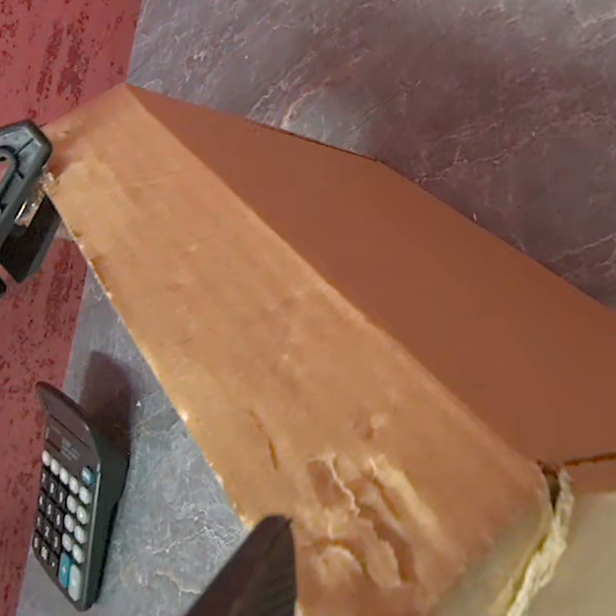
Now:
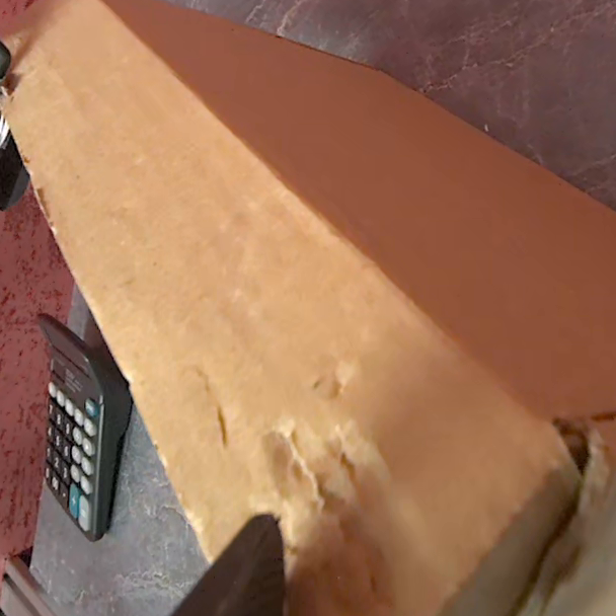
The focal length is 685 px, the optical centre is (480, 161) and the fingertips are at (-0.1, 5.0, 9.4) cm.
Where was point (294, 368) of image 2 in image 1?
[335, 415]
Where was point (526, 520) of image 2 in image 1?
[518, 529]
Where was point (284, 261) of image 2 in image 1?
[325, 338]
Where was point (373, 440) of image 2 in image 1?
[400, 468]
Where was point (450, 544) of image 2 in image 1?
[460, 541]
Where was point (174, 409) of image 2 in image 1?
[229, 440]
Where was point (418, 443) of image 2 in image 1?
[436, 472]
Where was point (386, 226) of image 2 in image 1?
[410, 316]
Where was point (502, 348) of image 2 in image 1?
[498, 409]
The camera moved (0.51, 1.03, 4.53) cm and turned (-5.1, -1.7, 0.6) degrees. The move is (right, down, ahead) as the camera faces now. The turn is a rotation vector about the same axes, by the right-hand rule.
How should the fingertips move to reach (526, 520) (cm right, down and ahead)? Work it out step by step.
In image 1: (518, 529)
Lens distortion: small, but non-square pixels can throw off triangulation
Depth ≈ 8.7 cm
Right of the camera ≈ 0.6 cm
Down from the camera ≈ 4.3 cm
From the fingertips = (right, down, depth) − fingertips = (0.6, 4.3, 8.7) − (-0.1, 5.0, 9.4) = (0.7, -0.7, -0.7) cm
If I closed now, would that point be between the fingertips? yes
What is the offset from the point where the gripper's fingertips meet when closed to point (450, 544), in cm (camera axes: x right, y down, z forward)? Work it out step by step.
In image 1: (460, 541)
Lens distortion: small, but non-square pixels can throw off triangulation
Depth ≈ 8.7 cm
Right of the camera ≈ -0.4 cm
Down from the camera ≈ 4.6 cm
From the fingertips = (right, down, depth) − fingertips = (-0.4, 4.6, 8.7) − (-0.1, 5.0, 9.4) = (-0.3, -0.4, -0.7) cm
If I closed now, would that point be between the fingertips? yes
